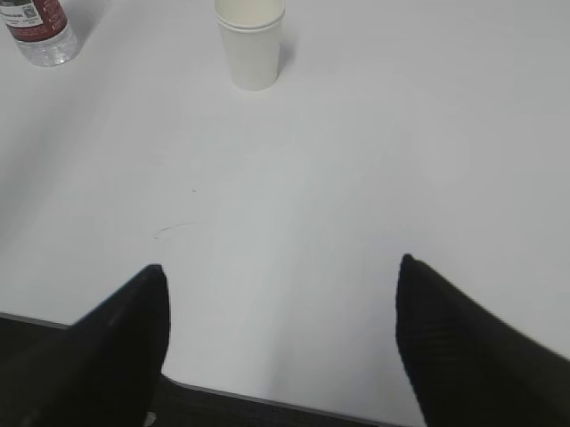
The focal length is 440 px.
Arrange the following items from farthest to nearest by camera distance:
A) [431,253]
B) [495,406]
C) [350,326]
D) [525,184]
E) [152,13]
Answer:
[152,13] → [525,184] → [431,253] → [350,326] → [495,406]

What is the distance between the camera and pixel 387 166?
43.2cm

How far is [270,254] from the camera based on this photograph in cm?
37.7

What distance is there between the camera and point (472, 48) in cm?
53.5

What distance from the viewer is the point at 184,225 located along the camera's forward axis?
1.293ft

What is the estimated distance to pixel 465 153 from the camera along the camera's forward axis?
0.441 metres

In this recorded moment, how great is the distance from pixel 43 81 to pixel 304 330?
41.0 centimetres

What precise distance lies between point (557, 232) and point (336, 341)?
22.2cm

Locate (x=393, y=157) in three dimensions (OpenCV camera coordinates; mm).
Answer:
(106, -40, 439)

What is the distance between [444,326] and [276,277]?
27.8 cm

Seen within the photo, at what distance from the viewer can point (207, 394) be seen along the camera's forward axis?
31.3cm

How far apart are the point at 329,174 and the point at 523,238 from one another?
0.180 m

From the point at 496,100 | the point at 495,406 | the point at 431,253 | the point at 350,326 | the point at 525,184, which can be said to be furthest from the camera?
the point at 496,100

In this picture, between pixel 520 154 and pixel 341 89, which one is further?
pixel 341 89

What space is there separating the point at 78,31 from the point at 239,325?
43.9cm

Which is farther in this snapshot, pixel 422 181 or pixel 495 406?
pixel 422 181

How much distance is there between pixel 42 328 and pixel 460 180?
38.4 cm

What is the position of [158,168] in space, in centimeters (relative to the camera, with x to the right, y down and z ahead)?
(-12.7, -2.8, 43.2)

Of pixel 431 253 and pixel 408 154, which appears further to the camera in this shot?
pixel 408 154

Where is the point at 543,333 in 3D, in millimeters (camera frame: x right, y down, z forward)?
(196, 104, 337)

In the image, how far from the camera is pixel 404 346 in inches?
4.45

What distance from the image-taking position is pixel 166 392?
12.27 inches

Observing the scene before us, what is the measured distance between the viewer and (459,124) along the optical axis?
0.463 m
